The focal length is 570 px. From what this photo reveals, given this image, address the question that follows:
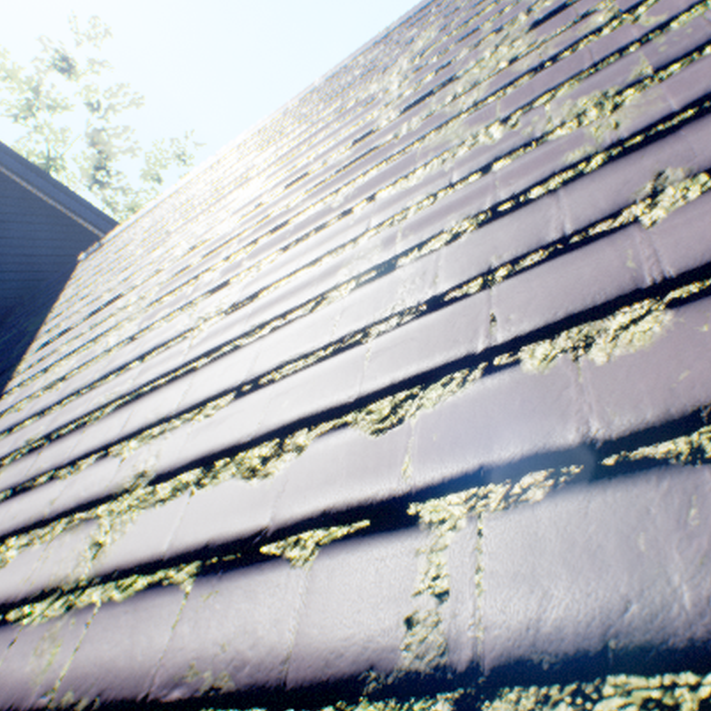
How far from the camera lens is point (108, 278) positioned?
6014 mm

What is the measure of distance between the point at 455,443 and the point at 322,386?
63 cm

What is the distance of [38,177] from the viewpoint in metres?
11.1

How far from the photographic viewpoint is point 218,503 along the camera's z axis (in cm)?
170

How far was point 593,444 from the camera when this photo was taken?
3.22ft

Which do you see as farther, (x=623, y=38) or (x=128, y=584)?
(x=623, y=38)

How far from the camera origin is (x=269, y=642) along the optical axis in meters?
1.20

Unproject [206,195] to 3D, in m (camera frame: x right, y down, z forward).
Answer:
(-1.44, -1.59, 5.82)

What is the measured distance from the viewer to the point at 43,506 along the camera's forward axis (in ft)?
8.65

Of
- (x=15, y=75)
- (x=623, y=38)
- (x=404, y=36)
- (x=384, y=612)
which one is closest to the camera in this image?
(x=384, y=612)

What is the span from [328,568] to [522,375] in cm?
59

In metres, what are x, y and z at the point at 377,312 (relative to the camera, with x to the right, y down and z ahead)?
(0.08, -0.14, 1.86)

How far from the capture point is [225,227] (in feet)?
13.9

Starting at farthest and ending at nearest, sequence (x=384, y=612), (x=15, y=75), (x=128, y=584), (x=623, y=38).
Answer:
(x=15, y=75) > (x=623, y=38) > (x=128, y=584) > (x=384, y=612)

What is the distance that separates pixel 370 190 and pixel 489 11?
198 centimetres

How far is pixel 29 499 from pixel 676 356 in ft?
9.36

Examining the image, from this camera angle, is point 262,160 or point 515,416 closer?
point 515,416

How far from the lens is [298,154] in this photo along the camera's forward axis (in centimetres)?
439

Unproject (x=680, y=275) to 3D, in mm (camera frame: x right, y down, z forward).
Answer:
(678, -168, 1101)

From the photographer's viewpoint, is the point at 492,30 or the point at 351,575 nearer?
the point at 351,575

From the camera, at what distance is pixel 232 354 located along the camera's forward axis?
2.43 meters

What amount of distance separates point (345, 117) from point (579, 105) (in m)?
2.62

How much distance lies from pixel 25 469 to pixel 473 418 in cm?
281
